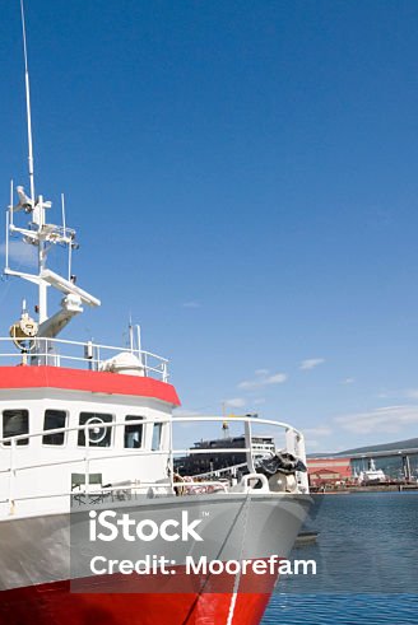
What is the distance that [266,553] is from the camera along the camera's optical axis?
7734mm

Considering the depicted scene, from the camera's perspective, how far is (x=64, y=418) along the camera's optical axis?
10865mm

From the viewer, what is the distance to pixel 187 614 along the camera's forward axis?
7104 millimetres

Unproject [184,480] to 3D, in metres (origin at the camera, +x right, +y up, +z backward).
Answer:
(-0.34, -2.18, -8.54)

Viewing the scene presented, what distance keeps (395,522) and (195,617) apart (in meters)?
65.2

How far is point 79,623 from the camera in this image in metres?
7.20

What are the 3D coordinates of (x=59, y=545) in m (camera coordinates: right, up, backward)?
(-1.64, -2.57, -7.19)

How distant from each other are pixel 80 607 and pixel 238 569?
176 cm

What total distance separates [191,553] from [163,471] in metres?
5.09

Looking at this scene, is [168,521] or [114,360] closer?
[168,521]

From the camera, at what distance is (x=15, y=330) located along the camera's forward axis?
511 inches

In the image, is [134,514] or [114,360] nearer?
[134,514]

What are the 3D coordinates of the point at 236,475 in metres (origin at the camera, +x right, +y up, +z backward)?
(0.33, -2.12, -8.59)

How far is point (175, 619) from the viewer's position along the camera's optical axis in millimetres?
7081

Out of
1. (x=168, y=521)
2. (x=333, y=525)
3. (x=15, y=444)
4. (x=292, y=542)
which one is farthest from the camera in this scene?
(x=333, y=525)

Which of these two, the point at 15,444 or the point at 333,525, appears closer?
the point at 15,444

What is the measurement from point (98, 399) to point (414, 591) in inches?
726

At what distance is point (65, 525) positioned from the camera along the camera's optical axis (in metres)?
7.14

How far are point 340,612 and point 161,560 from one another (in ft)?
52.7

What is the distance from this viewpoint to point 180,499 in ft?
23.2

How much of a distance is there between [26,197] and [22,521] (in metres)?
9.26

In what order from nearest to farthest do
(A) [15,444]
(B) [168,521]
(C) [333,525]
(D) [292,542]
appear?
1. (B) [168,521]
2. (D) [292,542]
3. (A) [15,444]
4. (C) [333,525]

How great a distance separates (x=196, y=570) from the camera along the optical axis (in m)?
7.10
